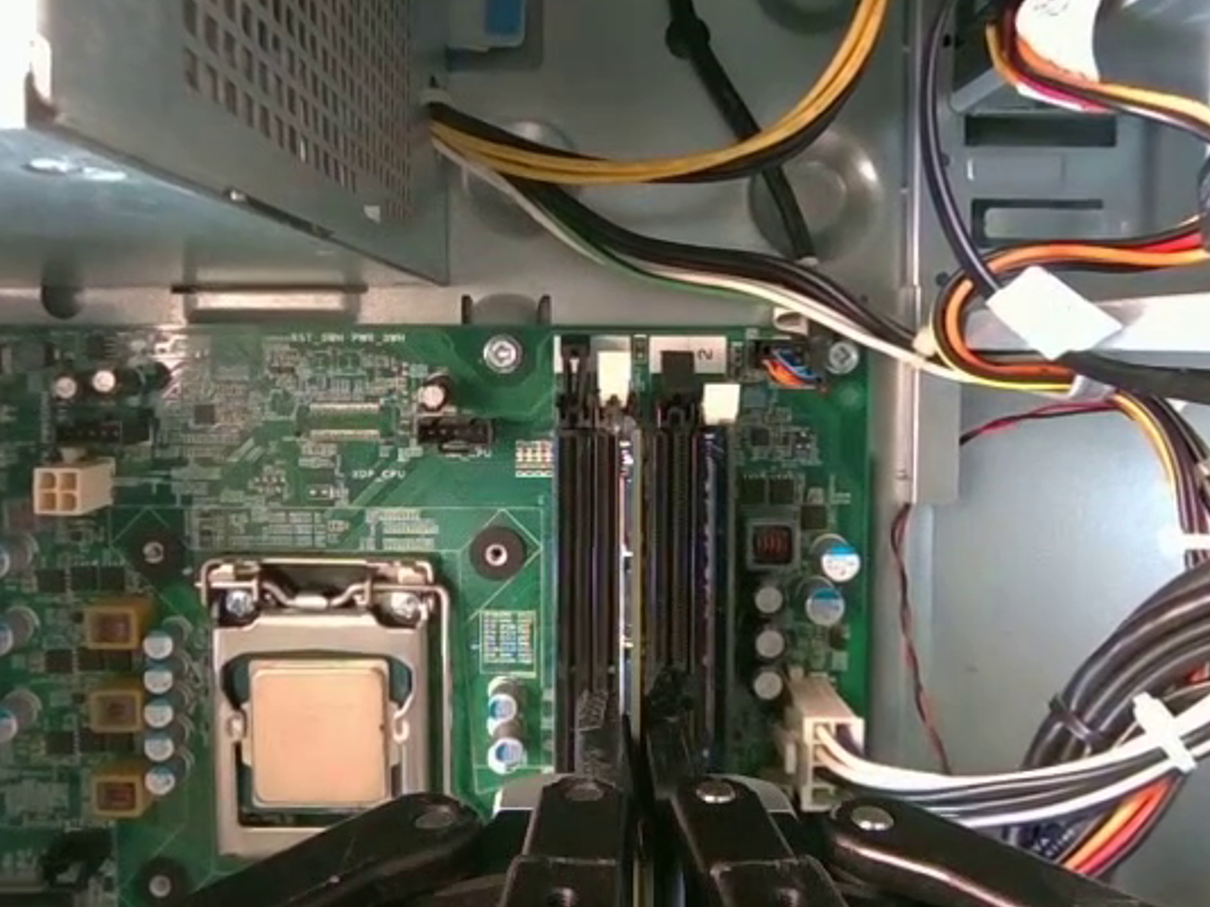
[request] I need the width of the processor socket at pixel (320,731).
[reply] 3 centimeters
